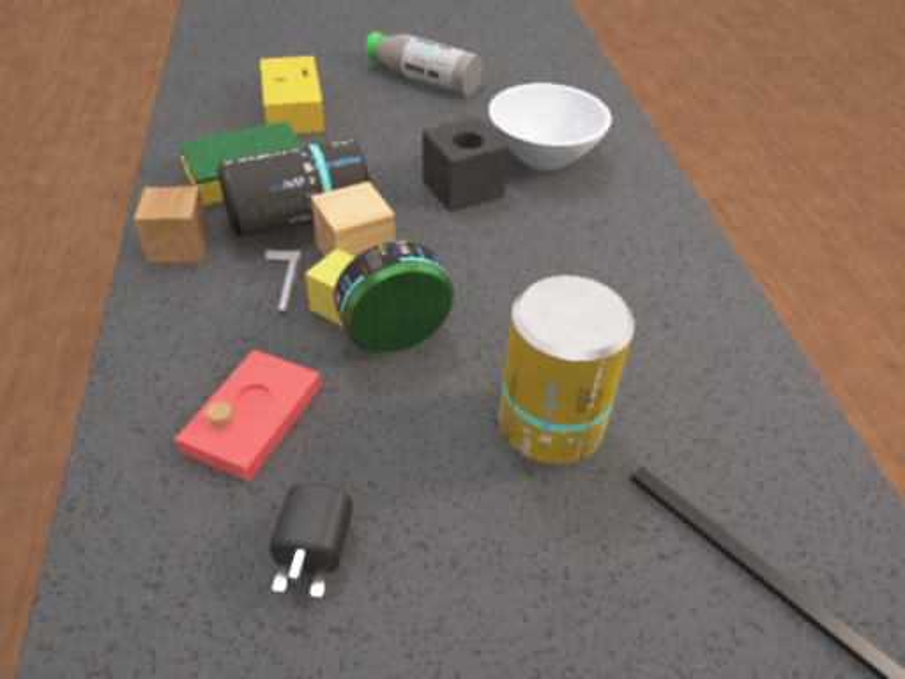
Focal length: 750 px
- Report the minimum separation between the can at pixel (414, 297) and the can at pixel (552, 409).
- 0.071 m.
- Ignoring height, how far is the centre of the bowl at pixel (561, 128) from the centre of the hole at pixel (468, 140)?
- 0.104 m.
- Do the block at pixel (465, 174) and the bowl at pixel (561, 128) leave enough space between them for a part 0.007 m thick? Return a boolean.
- True
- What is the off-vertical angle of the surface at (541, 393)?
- 0 degrees.
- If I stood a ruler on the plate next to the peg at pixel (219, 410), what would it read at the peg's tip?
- 0.010 m.
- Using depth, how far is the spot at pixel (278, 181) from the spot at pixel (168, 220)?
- 0.094 m.
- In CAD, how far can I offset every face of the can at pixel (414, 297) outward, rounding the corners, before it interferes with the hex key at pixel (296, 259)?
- 0.055 m.
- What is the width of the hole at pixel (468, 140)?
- 0.029 m.
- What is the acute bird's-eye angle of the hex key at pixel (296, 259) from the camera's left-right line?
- 90 degrees.
